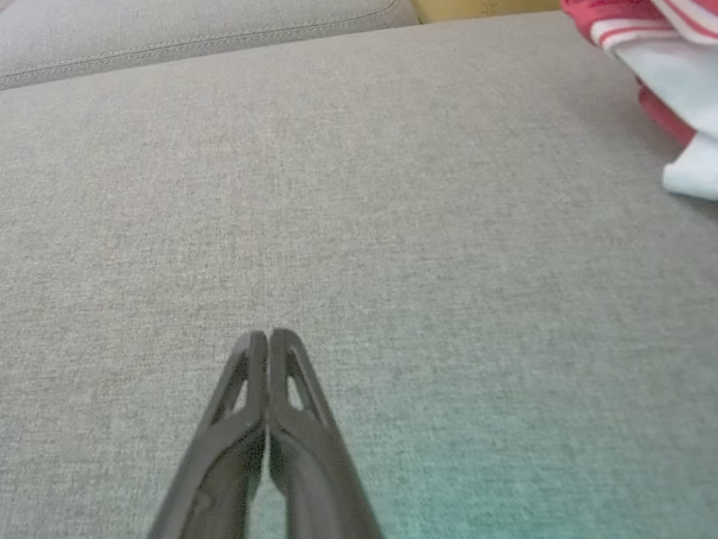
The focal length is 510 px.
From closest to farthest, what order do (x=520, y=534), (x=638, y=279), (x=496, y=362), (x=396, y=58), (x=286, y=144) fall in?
1. (x=520, y=534)
2. (x=496, y=362)
3. (x=638, y=279)
4. (x=286, y=144)
5. (x=396, y=58)

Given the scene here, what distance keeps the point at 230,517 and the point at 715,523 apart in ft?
0.35

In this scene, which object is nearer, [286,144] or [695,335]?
[695,335]

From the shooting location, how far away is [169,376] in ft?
0.45

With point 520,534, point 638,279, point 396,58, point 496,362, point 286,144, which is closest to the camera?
point 520,534

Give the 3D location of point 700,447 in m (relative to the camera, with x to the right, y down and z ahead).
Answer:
(0.078, 0.041, 0.128)

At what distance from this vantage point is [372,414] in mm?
130

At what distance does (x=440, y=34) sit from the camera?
1.095 feet

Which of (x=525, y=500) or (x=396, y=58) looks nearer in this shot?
(x=525, y=500)

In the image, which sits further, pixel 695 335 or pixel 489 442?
pixel 695 335

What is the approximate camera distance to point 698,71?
192 mm

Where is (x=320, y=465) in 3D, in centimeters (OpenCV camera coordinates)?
(-0.5, 2.7, 6.8)

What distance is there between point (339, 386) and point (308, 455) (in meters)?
0.07

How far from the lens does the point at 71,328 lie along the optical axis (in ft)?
0.49

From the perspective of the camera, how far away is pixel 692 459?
12.6cm

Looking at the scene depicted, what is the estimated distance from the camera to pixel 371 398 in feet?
0.44

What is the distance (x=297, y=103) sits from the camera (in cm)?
25.3

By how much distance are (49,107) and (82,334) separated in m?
0.21

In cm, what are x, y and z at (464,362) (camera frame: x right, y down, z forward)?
(2.7, 2.5, 14.2)

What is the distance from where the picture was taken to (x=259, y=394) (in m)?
0.08

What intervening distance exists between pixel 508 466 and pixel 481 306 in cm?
4.8

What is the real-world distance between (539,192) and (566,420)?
8.9cm

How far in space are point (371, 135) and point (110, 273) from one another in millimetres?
123
